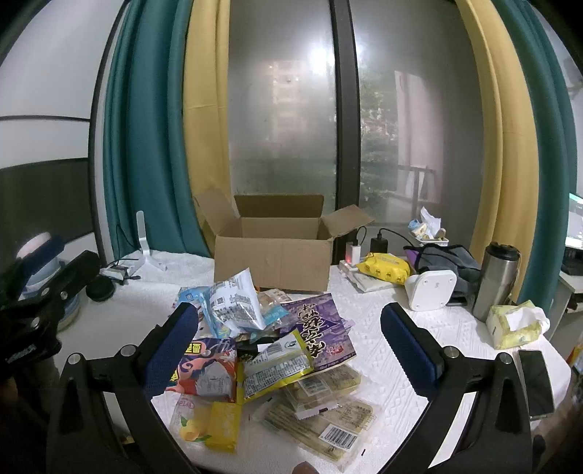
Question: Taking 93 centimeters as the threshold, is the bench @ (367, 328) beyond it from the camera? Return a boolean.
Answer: False

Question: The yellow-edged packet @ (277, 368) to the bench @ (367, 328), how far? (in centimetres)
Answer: 22.5 centimeters.

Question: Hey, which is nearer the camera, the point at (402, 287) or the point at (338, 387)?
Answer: The point at (338, 387).

